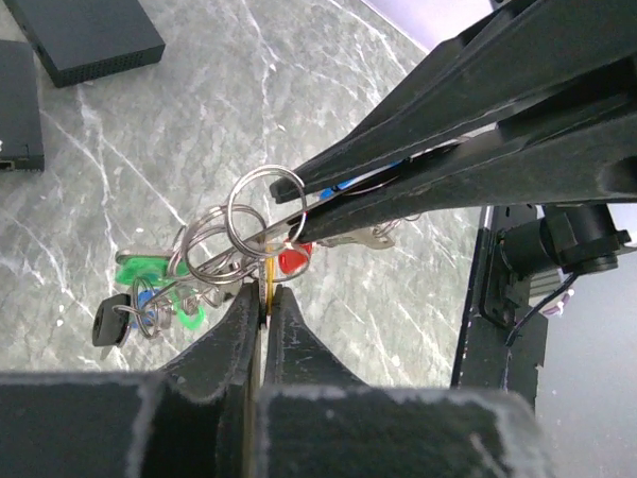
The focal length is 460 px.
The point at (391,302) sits nineteen inches from the camera.
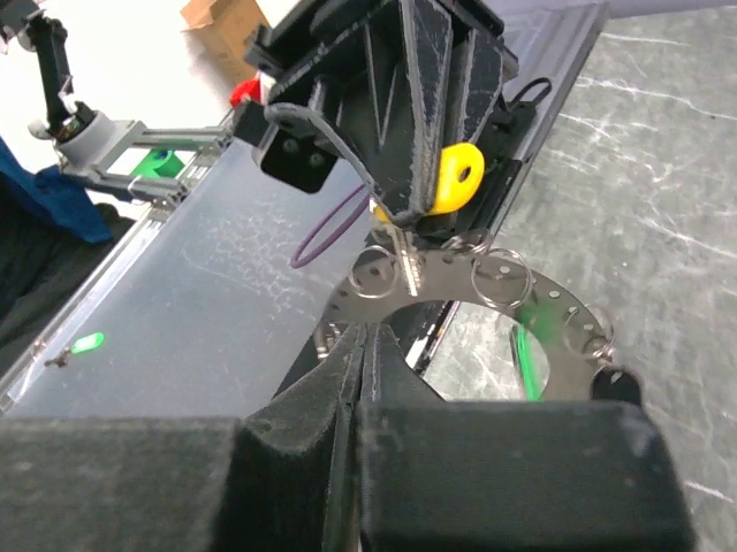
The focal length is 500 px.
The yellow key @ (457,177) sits six inches from the camera.
